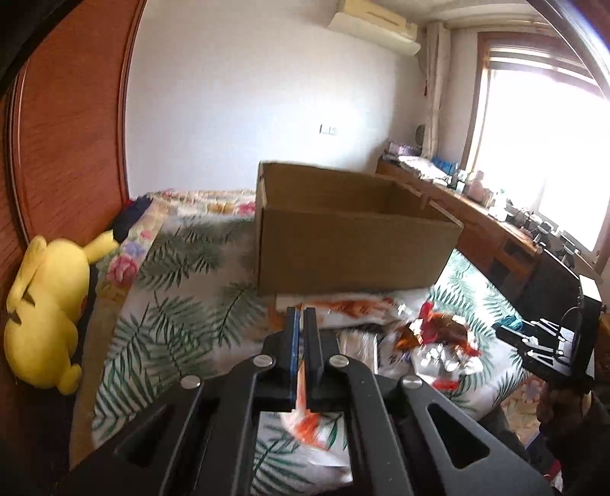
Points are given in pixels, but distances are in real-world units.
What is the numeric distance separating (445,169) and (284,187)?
1.858 m

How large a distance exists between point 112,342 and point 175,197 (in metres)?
1.107

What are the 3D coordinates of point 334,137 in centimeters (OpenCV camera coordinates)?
(29.7, -108.4, 198.1)

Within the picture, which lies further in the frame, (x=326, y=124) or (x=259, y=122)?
(x=326, y=124)

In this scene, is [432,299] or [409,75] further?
[409,75]

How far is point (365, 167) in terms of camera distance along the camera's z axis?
2217mm

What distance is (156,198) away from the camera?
40.18 inches

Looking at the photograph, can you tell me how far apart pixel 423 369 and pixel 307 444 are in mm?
132

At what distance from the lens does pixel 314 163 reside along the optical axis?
2082mm

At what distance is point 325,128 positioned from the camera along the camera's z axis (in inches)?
75.21

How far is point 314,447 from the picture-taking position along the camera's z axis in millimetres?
144

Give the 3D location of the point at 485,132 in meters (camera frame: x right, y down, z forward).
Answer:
(1.573, -1.043, 1.359)

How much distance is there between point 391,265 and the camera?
0.307 metres

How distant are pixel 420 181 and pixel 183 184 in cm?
203.7

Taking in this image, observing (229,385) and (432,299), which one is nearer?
(229,385)

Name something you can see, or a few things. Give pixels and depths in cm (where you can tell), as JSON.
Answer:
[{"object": "open cardboard box", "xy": [355, 237], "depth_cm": 26.5}, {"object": "wooden wardrobe", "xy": [69, 134]}, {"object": "orange-and-white snack packet", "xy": [307, 424], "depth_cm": 16.3}, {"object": "yellow plush toy", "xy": [46, 313]}]

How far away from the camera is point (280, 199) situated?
46.0cm

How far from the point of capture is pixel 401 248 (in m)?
0.291
